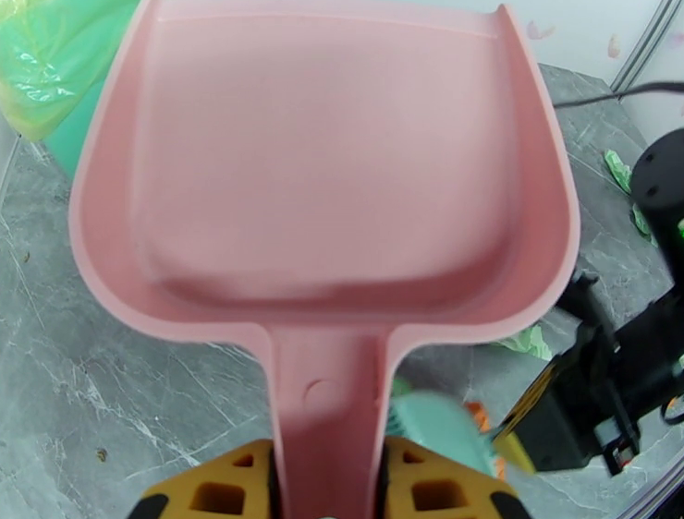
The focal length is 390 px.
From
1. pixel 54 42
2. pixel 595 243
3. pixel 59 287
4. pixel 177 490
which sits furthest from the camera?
pixel 595 243

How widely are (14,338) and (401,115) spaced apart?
407 millimetres

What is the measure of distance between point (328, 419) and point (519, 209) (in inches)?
3.44

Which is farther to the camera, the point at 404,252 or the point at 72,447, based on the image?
the point at 72,447

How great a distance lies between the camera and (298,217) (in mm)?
110

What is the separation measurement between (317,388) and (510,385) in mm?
319

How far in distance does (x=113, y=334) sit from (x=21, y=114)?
0.21 m

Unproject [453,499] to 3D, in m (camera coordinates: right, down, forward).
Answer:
(0.025, 0.052, 0.069)

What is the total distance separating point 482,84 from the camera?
120 mm

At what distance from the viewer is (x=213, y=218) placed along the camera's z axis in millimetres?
108

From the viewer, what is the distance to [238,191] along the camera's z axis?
109 millimetres

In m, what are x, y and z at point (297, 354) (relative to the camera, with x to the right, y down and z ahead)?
(-0.008, 0.017, 0.070)

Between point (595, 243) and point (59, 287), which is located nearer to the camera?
point (59, 287)

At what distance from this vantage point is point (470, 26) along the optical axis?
0.12m

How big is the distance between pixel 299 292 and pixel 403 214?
0.123 feet

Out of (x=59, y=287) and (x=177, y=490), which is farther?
(x=59, y=287)

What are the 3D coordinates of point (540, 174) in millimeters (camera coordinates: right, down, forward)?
(60, -26, 104)

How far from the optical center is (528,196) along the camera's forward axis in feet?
0.36

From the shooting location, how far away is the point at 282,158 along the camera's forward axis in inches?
4.37

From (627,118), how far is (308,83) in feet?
2.64

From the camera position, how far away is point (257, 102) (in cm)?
11.2

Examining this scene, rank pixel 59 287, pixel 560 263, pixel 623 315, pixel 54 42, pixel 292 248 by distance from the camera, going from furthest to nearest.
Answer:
1. pixel 623 315
2. pixel 59 287
3. pixel 54 42
4. pixel 292 248
5. pixel 560 263

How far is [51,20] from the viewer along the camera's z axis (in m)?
0.12
